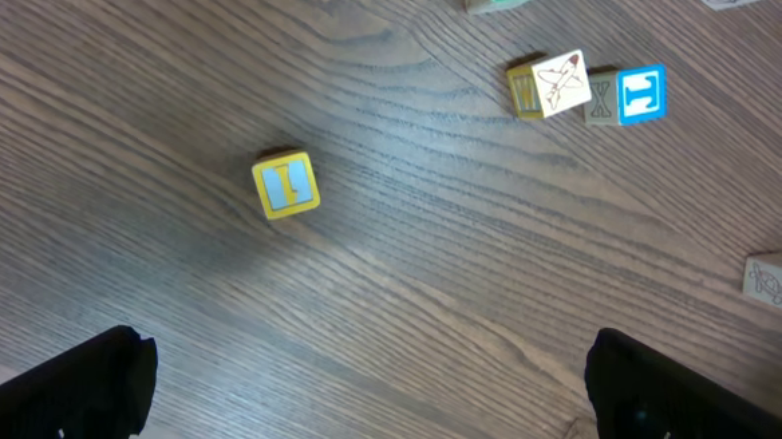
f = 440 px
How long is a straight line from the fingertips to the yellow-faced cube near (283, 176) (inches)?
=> I'd put it at 5.6 inches.
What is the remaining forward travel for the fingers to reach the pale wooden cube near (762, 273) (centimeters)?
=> I'd say 17.9 centimeters.
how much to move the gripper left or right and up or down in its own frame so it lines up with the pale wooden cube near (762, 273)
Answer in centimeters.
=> Go 28.7 centimeters to the right and 10.8 centimeters down.
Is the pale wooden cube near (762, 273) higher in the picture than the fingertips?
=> Yes.
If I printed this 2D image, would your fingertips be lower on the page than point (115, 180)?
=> Yes.
